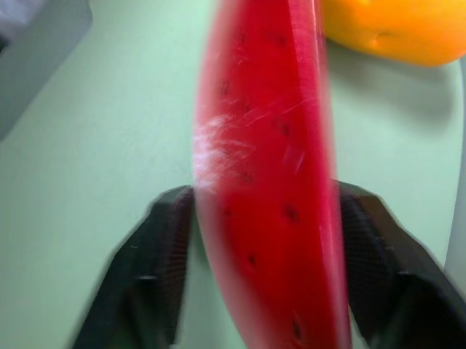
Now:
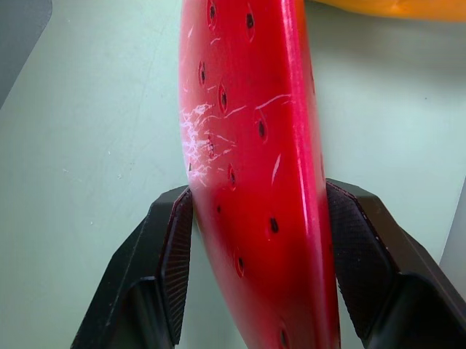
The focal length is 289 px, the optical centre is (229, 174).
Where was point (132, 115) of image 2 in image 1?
[157, 117]
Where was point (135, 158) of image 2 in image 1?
[157, 156]
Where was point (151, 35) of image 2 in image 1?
[179, 51]
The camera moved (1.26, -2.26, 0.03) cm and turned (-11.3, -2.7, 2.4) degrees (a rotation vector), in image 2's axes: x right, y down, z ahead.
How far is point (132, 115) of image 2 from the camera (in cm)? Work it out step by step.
In image 1: (157, 117)
Lens distortion: small
With the camera's turn undone = (157, 117) rotated by (11.3, 2.7, -2.4) degrees = (164, 59)
Shift in y = 59 − 115 = -56 px
Pixels from centre = 59 − 174 = -115 px
Depth = (focal length × move down − pixels from centre × move ahead) ÷ shift = (289 × (-2.26) − (-115) × 0.03) ÷ (-56) = (-653.14 − (-3.45)) ÷ (-56) = -649.69 ÷ (-56) = 11.6 cm
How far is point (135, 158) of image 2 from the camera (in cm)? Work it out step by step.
In image 1: (157, 156)
Lens distortion: small
With the camera's turn undone = (157, 156) rotated by (11.3, 2.7, -2.4) degrees = (167, 101)
Shift in y = 101 − 158 = -57 px
Pixels from centre = 101 − 174 = -73 px
Depth = (focal length × move down − pixels from centre × move ahead) ÷ shift = (289 × (-2.26) − (-73) × 0.03) ÷ (-57) = (-653.14 − (-2.19)) ÷ (-57) = -650.95 ÷ (-57) = 11.4 cm
